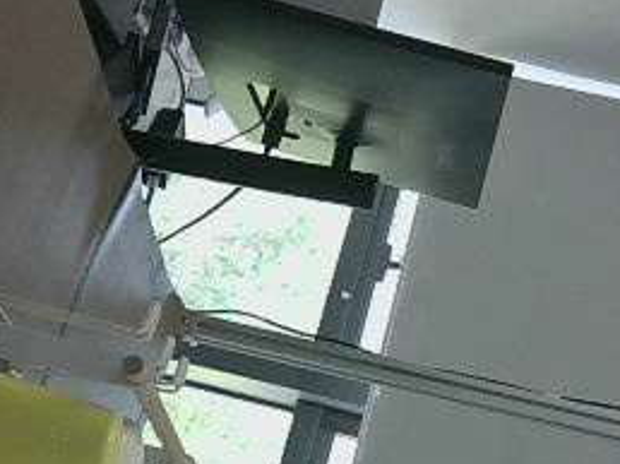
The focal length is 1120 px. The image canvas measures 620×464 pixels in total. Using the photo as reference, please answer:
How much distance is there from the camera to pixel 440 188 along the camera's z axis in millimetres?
1364

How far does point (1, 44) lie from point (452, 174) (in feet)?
2.123

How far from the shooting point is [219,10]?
3.410 ft

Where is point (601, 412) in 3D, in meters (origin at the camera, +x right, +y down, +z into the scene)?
(0.353, 0.219, 1.354)

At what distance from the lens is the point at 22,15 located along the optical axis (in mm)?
809

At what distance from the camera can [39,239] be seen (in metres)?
0.924

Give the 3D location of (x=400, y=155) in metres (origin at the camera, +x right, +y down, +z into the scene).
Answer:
(0.101, -0.086, 1.282)

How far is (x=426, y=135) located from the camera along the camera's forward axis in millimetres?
1195

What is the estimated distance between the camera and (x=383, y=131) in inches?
47.86

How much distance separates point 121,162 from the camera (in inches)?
42.76

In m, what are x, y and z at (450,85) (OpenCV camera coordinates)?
(0.128, -0.133, 1.043)

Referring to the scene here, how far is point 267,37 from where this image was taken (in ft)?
3.492

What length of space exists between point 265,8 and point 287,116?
0.861 ft

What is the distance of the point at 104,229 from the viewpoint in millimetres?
1081
